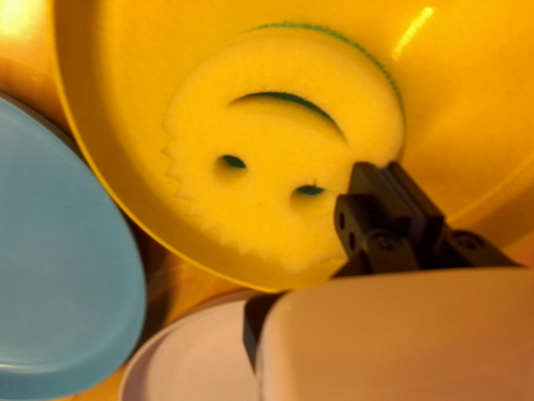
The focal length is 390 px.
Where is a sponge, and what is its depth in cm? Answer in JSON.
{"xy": [279, 133], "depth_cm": 15.3}
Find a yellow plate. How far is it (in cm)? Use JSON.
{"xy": [501, 96], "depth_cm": 17.9}
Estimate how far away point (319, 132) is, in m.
0.15
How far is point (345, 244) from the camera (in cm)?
14.0
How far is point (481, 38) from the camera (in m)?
0.17
